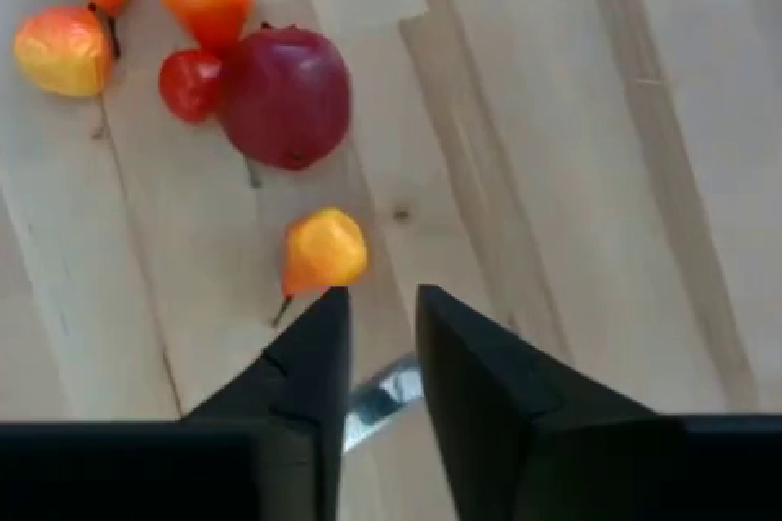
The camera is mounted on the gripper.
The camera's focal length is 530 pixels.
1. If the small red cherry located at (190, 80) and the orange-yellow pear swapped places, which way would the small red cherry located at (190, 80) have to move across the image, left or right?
Right
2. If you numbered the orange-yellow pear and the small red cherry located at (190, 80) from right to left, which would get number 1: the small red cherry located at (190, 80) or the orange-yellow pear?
The orange-yellow pear
